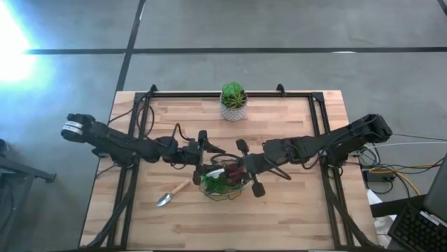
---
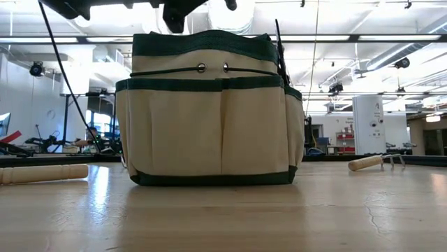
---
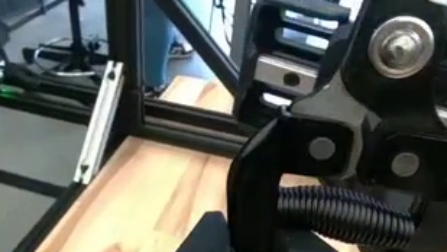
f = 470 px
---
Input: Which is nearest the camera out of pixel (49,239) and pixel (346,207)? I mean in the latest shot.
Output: pixel (346,207)
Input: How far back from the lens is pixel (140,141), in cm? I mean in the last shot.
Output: 62.1
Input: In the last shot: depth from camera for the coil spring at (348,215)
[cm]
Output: 10.6
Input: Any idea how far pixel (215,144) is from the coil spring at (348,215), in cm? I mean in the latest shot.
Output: 50.2
